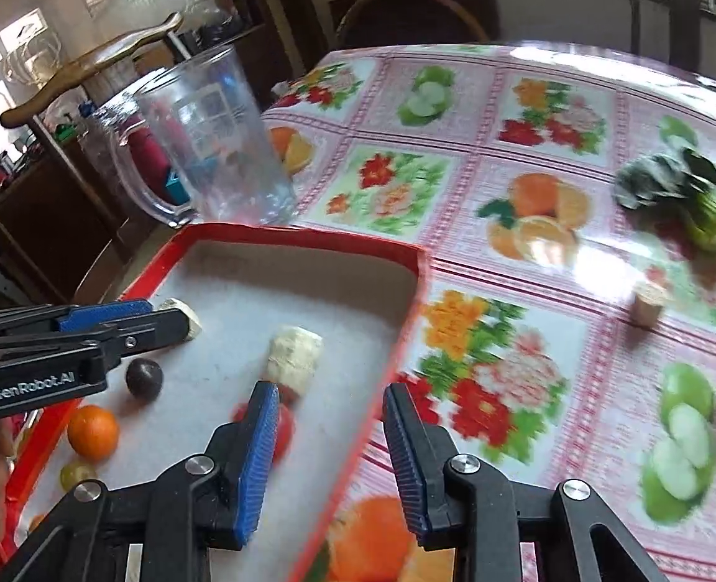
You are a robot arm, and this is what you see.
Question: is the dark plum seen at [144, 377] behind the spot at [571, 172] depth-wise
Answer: no

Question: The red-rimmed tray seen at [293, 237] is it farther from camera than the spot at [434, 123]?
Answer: no

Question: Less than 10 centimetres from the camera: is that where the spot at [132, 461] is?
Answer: no

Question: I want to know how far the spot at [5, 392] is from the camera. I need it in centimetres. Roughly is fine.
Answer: roughly 8 centimetres

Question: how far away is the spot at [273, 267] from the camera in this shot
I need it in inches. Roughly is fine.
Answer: roughly 10 inches

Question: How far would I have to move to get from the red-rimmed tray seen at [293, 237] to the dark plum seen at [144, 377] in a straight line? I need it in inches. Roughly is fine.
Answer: roughly 5 inches

